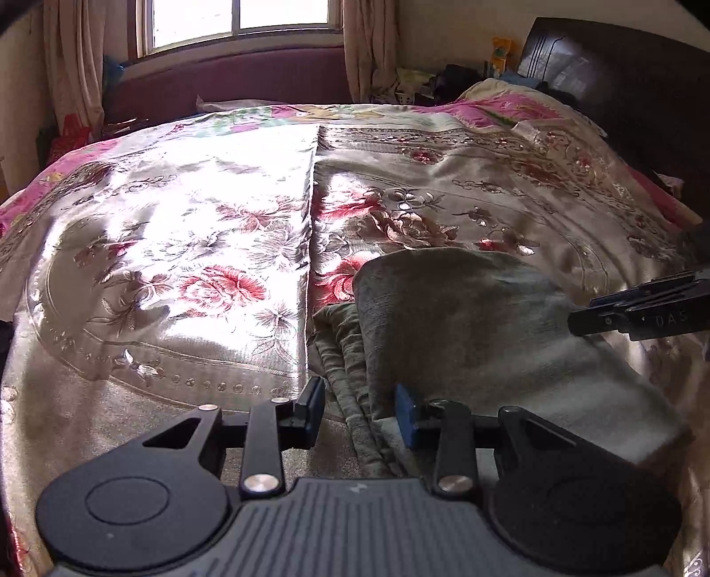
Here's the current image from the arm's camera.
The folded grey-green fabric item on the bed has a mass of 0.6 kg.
Q: How far off is the spot at x=215, y=548 from whoever took this picture in mm? Answer in JSON.
A: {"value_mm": 40}
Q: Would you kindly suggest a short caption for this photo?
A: A robot gripper facing folded fabric on a floral bedspread.
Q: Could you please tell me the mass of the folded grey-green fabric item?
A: 0.6 kg
Q: The spot at x=452, y=224 — depth in mm? Answer in JSON.
A: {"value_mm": 382}
Q: camera to the long maroon padded ledge near x=230, y=76 distance pls
In mm, please. Answer in JSON.
A: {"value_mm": 1588}
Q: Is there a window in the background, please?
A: Yes, there is a window at the back of the room.
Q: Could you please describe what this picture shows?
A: A robot gripper is in front of a bed with a shiny floral cover, on which a folded grey-green garment lies, with a window and curtains in the background.
